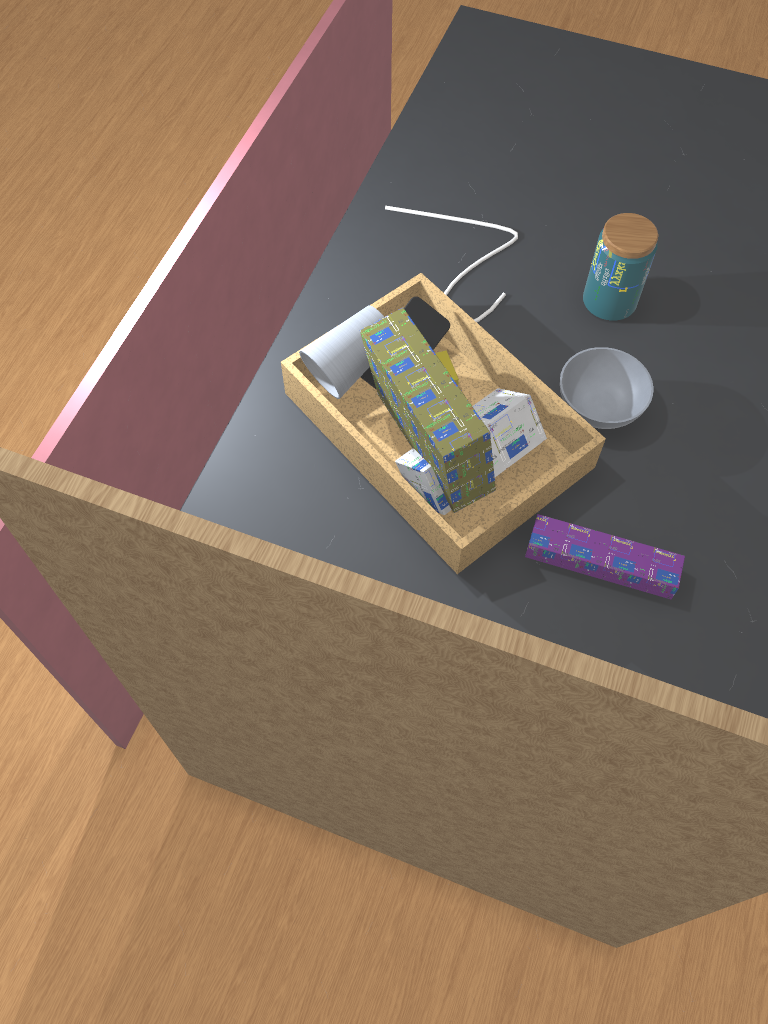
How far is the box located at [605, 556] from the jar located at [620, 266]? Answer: Roughly 0.43 m in a straight line.
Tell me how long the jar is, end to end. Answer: About 0.16 m.
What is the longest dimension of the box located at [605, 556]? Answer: That's around 0.20 m.
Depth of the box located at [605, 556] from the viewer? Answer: About 1.25 m.
